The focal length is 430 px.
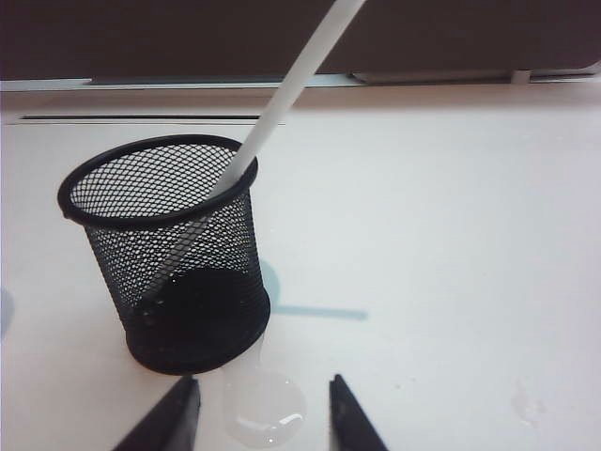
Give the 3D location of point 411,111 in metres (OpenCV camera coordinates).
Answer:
(0.133, -0.141, 0.536)

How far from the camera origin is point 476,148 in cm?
43.2

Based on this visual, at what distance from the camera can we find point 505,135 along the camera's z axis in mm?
455

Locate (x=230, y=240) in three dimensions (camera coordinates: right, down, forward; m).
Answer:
(-0.036, 0.007, 0.201)

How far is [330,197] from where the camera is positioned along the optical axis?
36.8 cm

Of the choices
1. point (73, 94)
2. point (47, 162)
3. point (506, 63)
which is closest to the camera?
point (47, 162)

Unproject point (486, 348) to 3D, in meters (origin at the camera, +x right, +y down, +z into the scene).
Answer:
(0.095, 0.065, 0.224)

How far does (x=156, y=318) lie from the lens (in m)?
0.213

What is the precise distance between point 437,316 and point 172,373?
0.148 metres

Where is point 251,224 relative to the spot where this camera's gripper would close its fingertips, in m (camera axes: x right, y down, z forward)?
(-0.019, -0.037, 0.119)

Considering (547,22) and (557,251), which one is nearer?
(557,251)

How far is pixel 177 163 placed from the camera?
0.784ft

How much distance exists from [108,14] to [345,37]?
0.349m

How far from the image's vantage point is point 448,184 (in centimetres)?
37.5

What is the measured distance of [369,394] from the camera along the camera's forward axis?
206mm

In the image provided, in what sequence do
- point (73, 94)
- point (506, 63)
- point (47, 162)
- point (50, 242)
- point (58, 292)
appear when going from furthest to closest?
point (73, 94)
point (506, 63)
point (47, 162)
point (50, 242)
point (58, 292)

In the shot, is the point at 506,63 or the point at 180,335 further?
the point at 506,63

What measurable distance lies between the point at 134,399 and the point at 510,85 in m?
0.603

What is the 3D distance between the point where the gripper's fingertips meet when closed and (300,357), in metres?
0.135

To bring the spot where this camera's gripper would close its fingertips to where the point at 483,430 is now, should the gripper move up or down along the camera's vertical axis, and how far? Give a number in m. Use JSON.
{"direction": "down", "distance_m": 0.053}

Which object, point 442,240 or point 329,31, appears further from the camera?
point 442,240

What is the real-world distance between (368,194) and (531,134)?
216mm

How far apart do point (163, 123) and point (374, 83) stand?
0.312 m

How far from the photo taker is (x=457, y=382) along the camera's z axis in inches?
8.18

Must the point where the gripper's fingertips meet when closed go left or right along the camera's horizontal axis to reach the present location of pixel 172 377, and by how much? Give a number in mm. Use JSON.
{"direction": "left", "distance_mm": 60}

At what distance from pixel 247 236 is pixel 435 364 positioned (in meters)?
0.115

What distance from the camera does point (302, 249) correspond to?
30.7 centimetres
